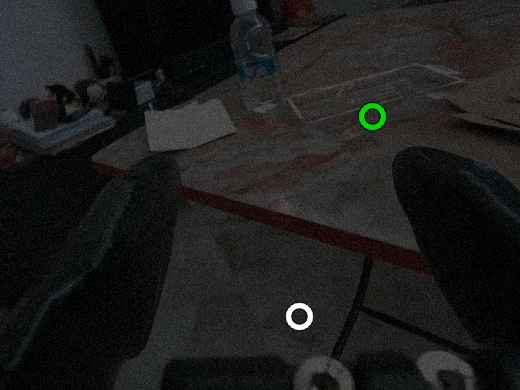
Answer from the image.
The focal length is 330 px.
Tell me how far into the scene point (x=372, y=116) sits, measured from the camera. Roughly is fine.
The picture puts point (x=372, y=116) at a depth of 0.38 m.
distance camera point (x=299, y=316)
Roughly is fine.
In this image, the depth of point (x=299, y=316) is roughly 0.97 m.
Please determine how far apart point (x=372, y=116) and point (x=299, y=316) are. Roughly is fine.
The actual distance between point (x=372, y=116) and point (x=299, y=316) is close to 0.74 m.
